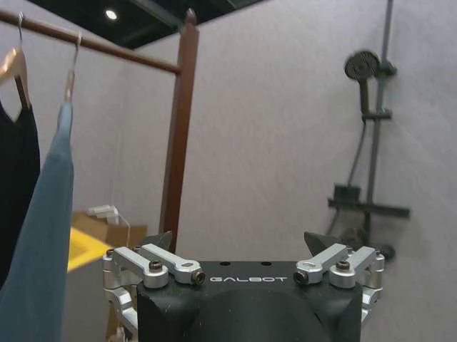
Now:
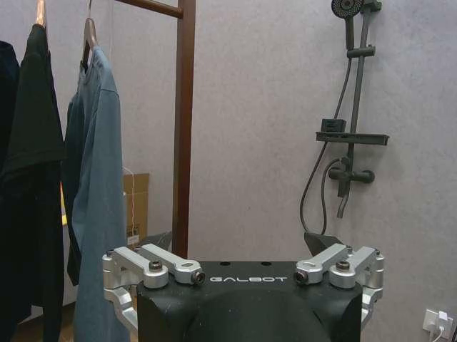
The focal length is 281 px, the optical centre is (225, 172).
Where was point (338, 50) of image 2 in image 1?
[351, 112]
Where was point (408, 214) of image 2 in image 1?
[440, 304]
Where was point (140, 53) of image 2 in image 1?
[150, 103]
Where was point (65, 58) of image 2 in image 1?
[76, 105]
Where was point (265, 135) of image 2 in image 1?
[272, 196]
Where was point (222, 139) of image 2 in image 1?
[225, 196]
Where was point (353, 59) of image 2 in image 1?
[368, 122]
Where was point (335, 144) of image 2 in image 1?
[349, 213]
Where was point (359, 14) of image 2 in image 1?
[373, 77]
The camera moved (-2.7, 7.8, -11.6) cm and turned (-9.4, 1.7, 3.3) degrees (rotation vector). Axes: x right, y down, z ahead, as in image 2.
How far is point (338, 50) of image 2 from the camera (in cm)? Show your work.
Match in image 1: (351, 112)
Lens distortion: small
Without the rotation = (351, 112) rotated by (9.4, -1.7, -3.3) degrees = (342, 55)
Shift in y = 55 − 50 = 5 px, too small to triangulate
Depth ≈ 128.3 cm
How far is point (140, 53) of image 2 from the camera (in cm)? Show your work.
Match in image 1: (150, 103)
Lens distortion: small
Without the rotation = (150, 103) rotated by (9.4, -1.7, -3.3) degrees = (131, 56)
Shift in x = 131 − 140 = -9 px, too small to triangulate
Depth ≈ 214.8 cm
